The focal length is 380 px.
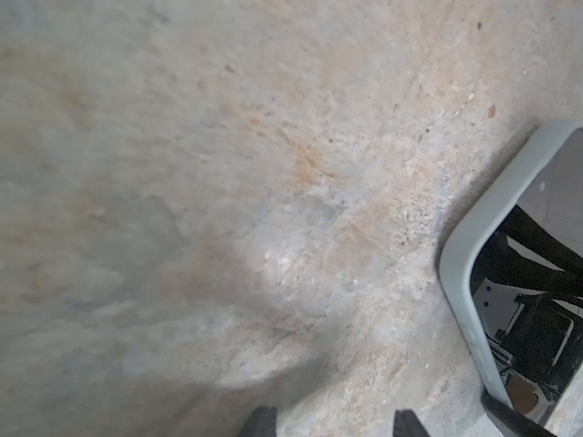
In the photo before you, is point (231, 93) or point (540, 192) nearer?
point (231, 93)

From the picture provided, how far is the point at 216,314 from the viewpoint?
0.083 meters

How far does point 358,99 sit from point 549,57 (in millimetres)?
84

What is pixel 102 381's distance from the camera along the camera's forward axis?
76 millimetres

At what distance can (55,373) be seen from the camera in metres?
0.071

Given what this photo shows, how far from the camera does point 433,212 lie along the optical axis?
0.361ft

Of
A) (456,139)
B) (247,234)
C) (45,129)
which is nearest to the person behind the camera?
(45,129)

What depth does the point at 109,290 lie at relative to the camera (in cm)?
7.1

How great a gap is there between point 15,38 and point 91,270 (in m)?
0.034

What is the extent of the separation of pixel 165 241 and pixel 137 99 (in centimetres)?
2.4

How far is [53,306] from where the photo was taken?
0.223 ft

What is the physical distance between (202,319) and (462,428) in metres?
0.137

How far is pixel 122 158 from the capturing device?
66 mm

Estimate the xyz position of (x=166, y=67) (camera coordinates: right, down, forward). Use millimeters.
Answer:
(-20, -23, 65)

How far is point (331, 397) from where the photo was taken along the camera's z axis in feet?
0.359

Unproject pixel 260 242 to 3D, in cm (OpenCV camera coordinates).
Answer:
(-0.6, 0.5, 8.4)

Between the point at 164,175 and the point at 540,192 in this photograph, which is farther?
the point at 540,192

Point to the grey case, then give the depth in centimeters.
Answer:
(457, 258), 11.1 centimeters
